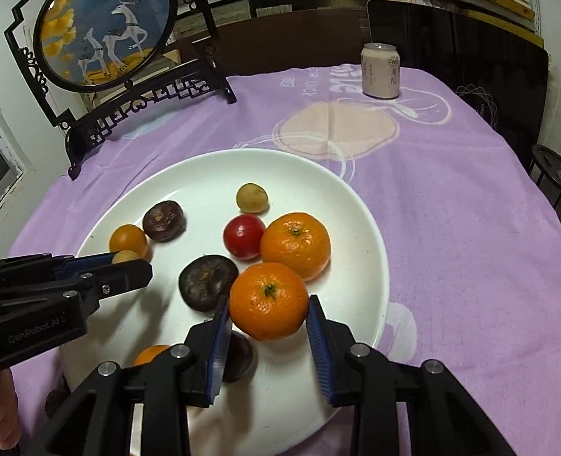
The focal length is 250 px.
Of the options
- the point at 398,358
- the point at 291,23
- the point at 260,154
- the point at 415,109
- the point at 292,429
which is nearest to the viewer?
the point at 292,429

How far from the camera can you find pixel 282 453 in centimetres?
10.2

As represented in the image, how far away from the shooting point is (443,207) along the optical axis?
0.19 m

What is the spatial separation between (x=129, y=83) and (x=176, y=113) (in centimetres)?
13.0

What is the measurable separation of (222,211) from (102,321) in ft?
0.48

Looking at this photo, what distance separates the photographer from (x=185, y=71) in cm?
42.4

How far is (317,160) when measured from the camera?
261 mm

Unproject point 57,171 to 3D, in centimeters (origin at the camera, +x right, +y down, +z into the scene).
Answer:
(-126.0, -34.5, 99.7)

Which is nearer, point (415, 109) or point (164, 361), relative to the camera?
point (164, 361)

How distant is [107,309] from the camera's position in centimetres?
17.4

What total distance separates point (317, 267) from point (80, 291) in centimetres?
13.2

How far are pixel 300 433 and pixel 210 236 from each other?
0.17m

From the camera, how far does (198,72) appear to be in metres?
0.44

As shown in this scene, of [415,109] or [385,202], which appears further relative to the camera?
[415,109]

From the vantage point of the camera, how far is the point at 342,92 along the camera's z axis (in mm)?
392

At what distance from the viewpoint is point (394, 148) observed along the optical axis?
0.25 meters

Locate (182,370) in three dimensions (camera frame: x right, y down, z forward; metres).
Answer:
(-0.030, 0.044, 0.066)

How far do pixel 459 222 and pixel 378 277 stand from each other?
111 mm

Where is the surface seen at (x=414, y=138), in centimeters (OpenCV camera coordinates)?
(16.2, -10.9, 26.2)

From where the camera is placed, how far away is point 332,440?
0.10 metres

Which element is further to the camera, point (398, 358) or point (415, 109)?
point (415, 109)

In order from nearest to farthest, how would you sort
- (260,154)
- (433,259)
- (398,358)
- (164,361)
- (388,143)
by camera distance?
(164,361) < (398,358) < (433,259) < (260,154) < (388,143)

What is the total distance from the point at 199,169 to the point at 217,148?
0.290 feet
